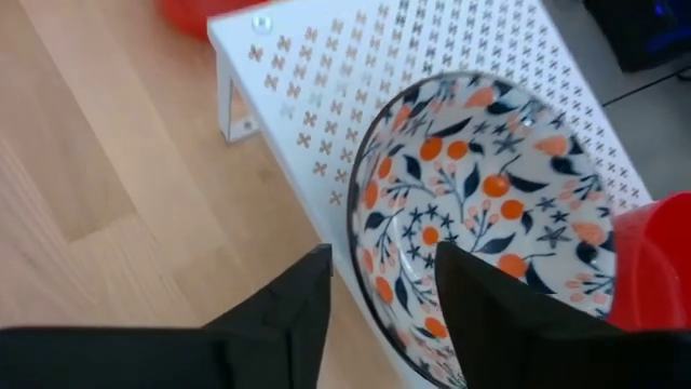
Is the horizontal gap from the patterned bowl at <476, 177> to the right edge bigger than half the image width?
a) no b) yes
a)
For the patterned bowl at <476, 177> to come early in a sideways sweep across the picture, which side should the sweep start on, left or right?
a) left b) right
b)
